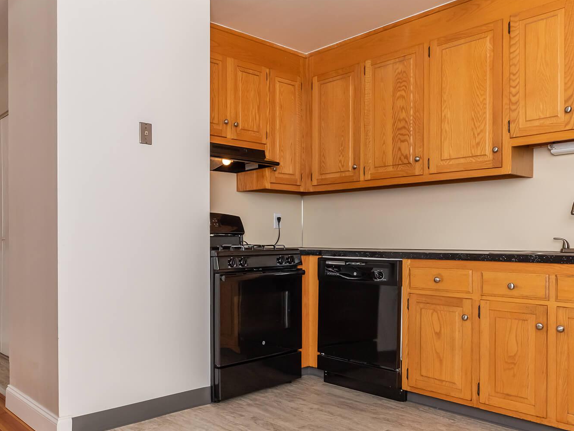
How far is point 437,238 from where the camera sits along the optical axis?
402cm

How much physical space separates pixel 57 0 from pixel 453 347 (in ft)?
9.91

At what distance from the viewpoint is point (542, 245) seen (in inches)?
139

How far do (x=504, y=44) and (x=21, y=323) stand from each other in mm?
3491

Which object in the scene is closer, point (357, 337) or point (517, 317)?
point (517, 317)

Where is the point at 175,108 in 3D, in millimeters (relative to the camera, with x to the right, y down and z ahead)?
(-717, -673, 3129)

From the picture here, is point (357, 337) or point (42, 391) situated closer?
point (42, 391)

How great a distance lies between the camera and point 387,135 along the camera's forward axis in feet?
13.1

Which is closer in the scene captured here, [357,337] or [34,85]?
[34,85]

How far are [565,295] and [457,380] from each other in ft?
2.57

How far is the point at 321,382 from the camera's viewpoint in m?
3.81

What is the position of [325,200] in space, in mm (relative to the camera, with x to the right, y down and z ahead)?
(321, -131, 4729)

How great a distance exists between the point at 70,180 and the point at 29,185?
428 millimetres

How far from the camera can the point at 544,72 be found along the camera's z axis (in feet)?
10.9

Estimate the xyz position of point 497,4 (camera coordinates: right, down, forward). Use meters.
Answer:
(1.30, -1.32, 3.52)

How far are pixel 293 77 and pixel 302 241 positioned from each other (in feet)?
4.94

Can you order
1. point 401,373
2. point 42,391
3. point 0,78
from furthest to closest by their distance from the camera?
point 0,78 → point 401,373 → point 42,391

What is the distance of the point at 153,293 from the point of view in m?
2.91

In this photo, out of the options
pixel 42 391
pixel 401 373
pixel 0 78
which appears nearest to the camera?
pixel 42 391

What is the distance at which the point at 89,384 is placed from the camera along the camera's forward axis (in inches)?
100

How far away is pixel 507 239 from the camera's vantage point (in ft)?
12.1

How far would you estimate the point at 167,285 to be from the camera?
9.85ft

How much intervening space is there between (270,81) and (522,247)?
87.1 inches
